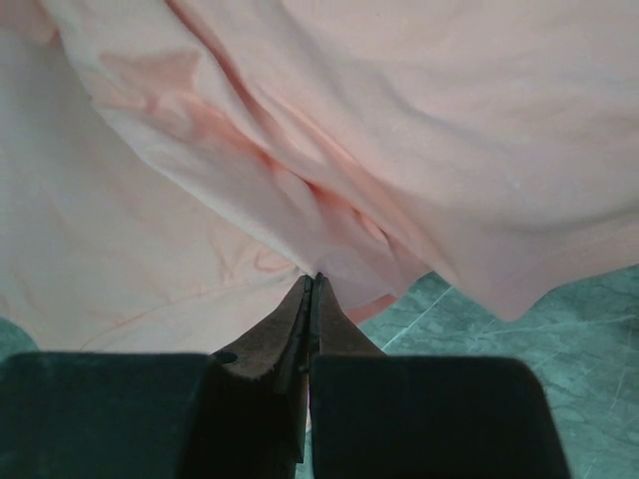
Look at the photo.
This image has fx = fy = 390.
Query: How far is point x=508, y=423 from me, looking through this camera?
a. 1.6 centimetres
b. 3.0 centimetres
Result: b.
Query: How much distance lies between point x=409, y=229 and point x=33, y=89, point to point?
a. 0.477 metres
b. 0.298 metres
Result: b.
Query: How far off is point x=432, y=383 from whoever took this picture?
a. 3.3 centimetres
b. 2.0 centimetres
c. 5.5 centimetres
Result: a.
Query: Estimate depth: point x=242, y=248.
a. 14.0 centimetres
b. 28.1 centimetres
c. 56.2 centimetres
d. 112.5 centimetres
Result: b.
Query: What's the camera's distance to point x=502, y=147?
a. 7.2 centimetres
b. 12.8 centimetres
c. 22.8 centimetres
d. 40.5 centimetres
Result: c.
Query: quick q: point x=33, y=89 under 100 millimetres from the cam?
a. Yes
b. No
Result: b.
